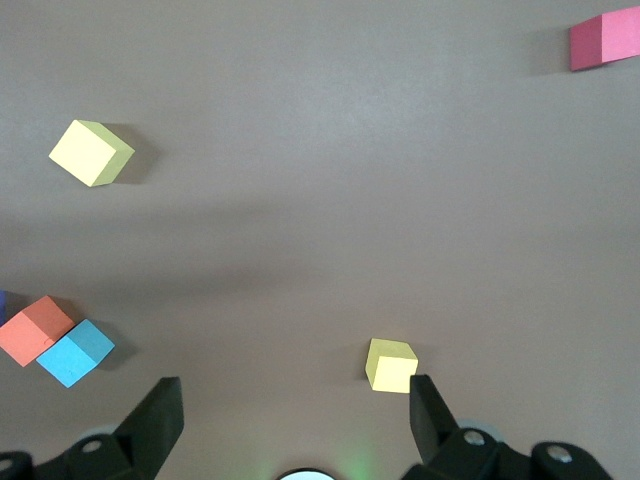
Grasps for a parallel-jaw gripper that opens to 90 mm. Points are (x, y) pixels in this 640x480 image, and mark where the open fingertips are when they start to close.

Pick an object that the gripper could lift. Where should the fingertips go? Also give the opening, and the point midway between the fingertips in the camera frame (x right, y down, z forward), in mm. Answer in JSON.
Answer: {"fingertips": [[365, 375], [415, 351]], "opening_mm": 90, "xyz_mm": [110, 196, 621]}

